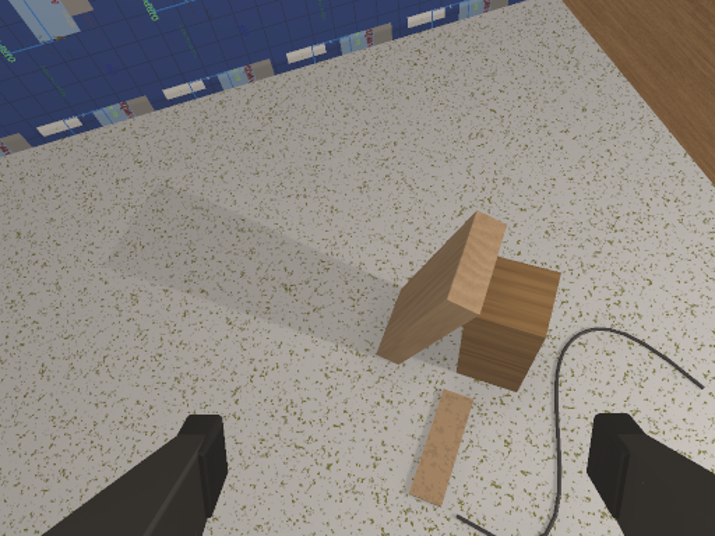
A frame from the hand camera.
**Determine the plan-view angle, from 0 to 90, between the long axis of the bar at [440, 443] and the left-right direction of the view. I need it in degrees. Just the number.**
68

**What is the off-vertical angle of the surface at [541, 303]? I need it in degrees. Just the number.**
90

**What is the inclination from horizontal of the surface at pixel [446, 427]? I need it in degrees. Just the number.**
0

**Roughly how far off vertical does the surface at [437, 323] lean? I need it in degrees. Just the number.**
0

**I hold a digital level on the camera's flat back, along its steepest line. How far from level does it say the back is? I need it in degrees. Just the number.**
30

